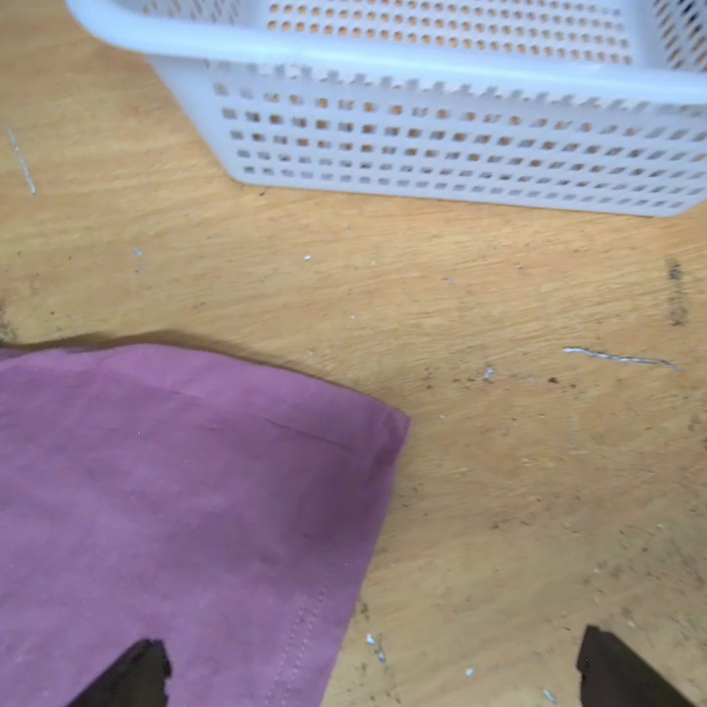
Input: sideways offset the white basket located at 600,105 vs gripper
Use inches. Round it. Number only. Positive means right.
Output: +4
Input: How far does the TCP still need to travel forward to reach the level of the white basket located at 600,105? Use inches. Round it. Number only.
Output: 6
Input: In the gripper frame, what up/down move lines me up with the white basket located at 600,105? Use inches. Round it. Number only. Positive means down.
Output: -4
